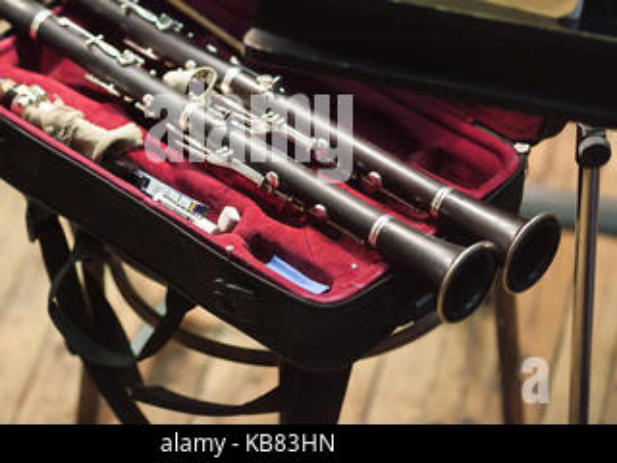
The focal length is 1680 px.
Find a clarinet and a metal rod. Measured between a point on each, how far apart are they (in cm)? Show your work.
Clarinet: pixel (290, 114), depth ~ 156.8 cm
Metal rod: pixel (585, 269), depth ~ 153.2 cm
Gap in the image plane ~ 30.3 cm
Depth gap = 156.8 - 153.2 = 3.6 cm
Total distance = sqrt(gap in the image plane**2 + depth gap**2) = sqrt(30.3**2 + 3.6**2) = 30.5 cm
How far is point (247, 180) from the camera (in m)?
1.56
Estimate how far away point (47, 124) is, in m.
1.57
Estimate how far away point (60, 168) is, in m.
1.53
